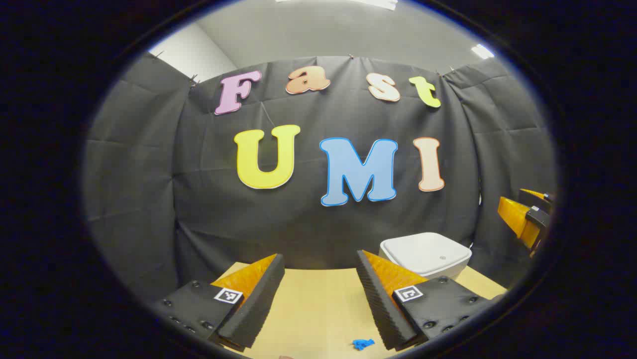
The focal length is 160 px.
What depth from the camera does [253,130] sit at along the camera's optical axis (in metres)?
0.572

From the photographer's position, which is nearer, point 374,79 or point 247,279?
point 247,279

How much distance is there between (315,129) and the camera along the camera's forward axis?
557 millimetres

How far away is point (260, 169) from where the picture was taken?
572 millimetres

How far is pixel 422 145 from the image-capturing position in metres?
0.522

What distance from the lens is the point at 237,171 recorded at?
1.864 feet

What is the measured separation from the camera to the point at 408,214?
1.757 ft

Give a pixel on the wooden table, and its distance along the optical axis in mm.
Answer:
[318, 304], 354 mm

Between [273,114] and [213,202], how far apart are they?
48.8 cm

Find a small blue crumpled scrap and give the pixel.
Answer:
(364,344)

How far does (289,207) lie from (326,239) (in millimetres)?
199

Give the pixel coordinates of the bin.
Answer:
(425, 254)

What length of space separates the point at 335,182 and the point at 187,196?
2.257ft

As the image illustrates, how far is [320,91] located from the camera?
0.556 meters

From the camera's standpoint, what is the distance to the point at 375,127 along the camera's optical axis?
1.790ft

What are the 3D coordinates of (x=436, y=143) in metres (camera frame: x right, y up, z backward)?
(0.510, 0.195, -0.518)

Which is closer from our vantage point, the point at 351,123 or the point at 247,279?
the point at 247,279

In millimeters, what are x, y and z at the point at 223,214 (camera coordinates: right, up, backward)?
(-396, -146, -578)

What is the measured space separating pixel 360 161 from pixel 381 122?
209 millimetres
